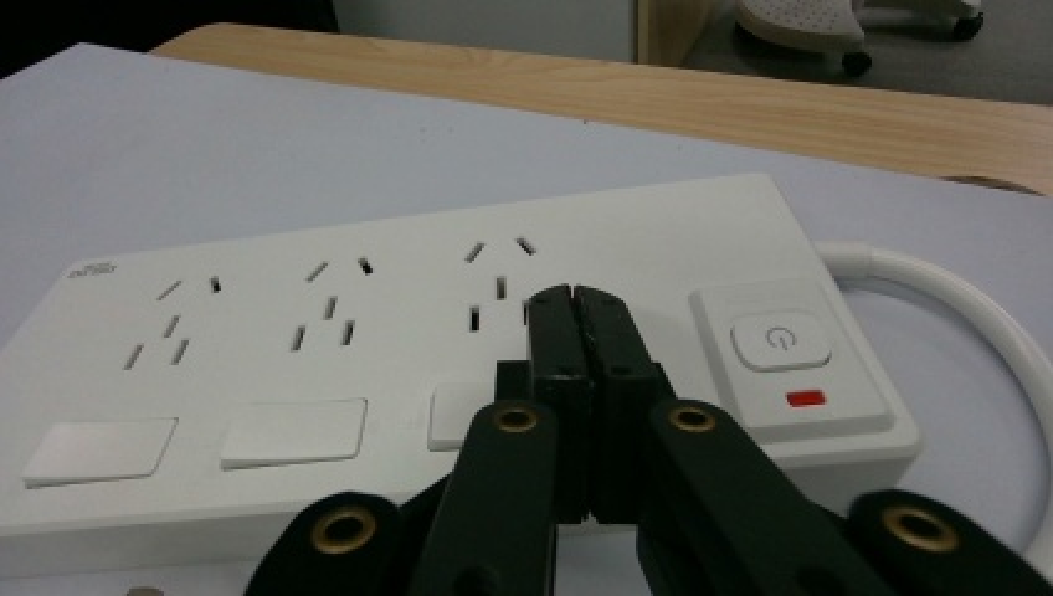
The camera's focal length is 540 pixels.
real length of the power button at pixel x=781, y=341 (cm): 1.8
